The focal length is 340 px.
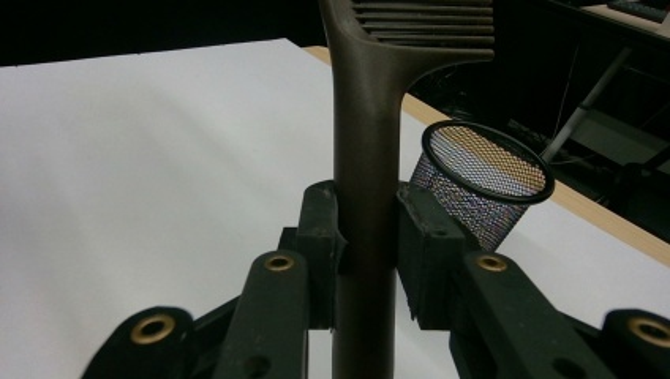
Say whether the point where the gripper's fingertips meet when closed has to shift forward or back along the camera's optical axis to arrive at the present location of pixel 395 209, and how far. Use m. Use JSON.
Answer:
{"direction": "back", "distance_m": 0.028}

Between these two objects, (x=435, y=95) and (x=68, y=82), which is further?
(x=435, y=95)

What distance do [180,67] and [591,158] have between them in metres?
1.935

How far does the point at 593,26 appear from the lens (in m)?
0.910

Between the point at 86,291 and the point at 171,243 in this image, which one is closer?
the point at 86,291

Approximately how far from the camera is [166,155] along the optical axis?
314 millimetres

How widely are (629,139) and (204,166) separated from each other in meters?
1.592

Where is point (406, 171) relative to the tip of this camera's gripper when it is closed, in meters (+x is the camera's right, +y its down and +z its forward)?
(0.069, -0.025, 0.255)

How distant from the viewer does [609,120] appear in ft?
4.441

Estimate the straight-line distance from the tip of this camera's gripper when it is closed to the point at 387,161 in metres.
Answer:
0.035

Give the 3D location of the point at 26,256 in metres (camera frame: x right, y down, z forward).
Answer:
(-0.197, 0.043, 0.218)

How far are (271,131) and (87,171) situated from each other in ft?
0.559

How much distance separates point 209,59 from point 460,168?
0.378 m

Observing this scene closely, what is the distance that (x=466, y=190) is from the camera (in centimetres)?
20.1

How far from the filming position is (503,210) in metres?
0.206

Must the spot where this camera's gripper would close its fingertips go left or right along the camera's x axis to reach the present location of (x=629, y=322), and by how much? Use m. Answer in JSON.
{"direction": "right", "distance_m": 0.038}

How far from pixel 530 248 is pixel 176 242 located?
29.9 centimetres

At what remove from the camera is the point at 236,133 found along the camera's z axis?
360 mm

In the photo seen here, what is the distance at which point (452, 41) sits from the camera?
0.079 m

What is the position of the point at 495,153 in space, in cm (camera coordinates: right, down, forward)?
(12.0, -2.6, 25.6)

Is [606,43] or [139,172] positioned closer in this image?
[139,172]

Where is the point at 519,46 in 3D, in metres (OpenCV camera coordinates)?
(0.749, -0.578, 1.382)

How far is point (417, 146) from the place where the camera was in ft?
1.346

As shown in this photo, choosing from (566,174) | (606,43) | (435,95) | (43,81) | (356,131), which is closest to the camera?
(356,131)

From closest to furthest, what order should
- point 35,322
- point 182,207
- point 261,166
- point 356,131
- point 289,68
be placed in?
point 356,131 < point 35,322 < point 182,207 < point 261,166 < point 289,68

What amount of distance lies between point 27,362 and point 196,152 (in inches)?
7.72

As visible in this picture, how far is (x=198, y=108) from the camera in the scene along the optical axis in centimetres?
38.1
